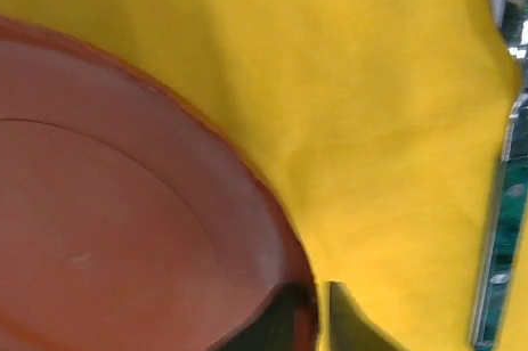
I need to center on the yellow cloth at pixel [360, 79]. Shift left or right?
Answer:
Right.
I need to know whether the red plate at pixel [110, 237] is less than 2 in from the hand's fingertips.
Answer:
No
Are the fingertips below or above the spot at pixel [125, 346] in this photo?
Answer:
Above.
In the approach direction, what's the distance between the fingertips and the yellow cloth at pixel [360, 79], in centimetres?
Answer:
Approx. 4.9 cm.
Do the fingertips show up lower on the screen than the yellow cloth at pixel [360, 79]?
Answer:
Yes.
